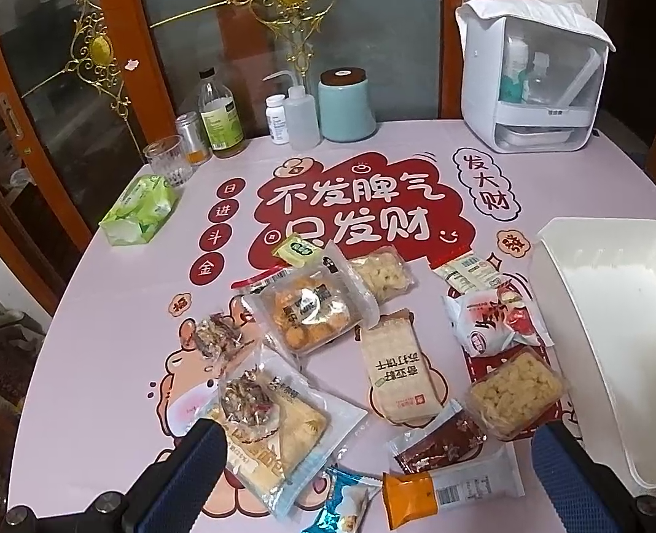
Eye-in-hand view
Q1. Need the closer of the spot at pixel (174, 335) and the spot at pixel (617, 391) to the camera.
A1. spot at pixel (617, 391)

Q2. whether the spot at pixel (330, 140) is farther from the viewer than the spot at pixel (609, 378)
(Y/N)
A2. Y.

Q3. How far away does the spot at pixel (204, 308) sit from the point where this was shot, in millimeters? A rough figure will do. Digits only.
A3. 484

Q4. The spot at pixel (329, 312) is how far from the camera, in millimeters? A rough figure will do. Digits only.
A4. 396

Q5. Find the depth of the spot at pixel (474, 381). In millimeters, please. A rough figure will do. Digits only.
A5. 358

